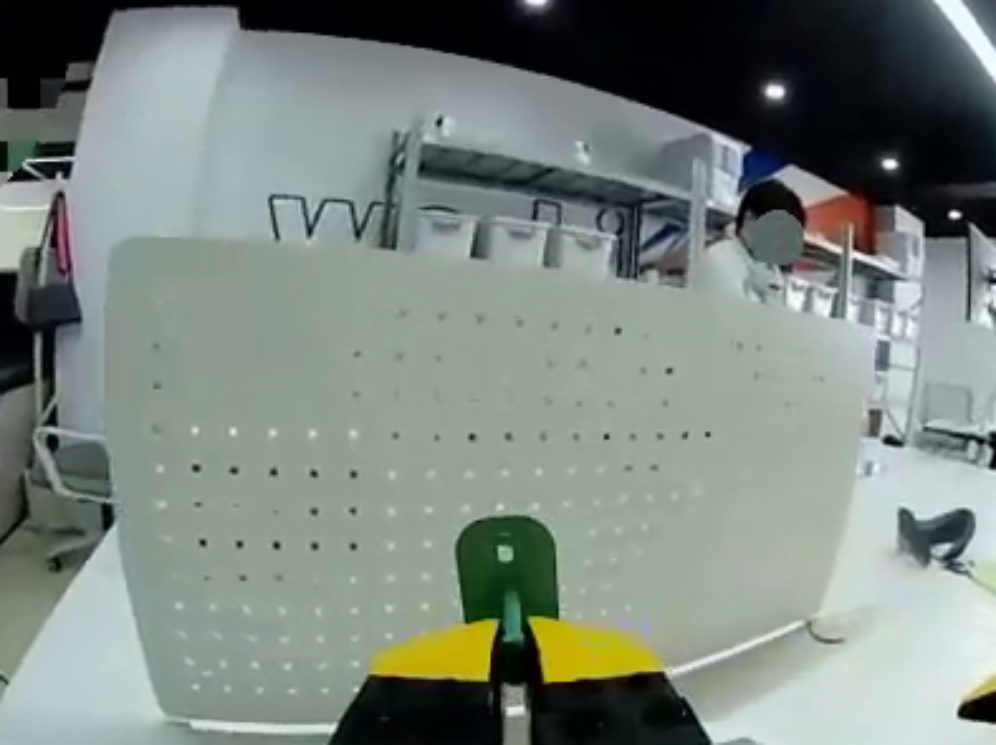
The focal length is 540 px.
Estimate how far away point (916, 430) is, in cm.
370.9
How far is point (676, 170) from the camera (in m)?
2.95
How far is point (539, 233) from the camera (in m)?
2.33
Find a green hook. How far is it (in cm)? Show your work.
Pixel: (506, 566)
Edge pixels: (460, 583), (554, 576)
Size in the image = sqrt((554 - 460)**2 + (583 - 576)**2) = 94 px
Physical size ~ 2.2 cm
Distance = focal length * physical size / size in the image = 540 * 2.2 / 94 = 12.6 cm
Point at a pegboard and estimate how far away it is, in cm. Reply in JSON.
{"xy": [441, 486], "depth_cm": 35.1}
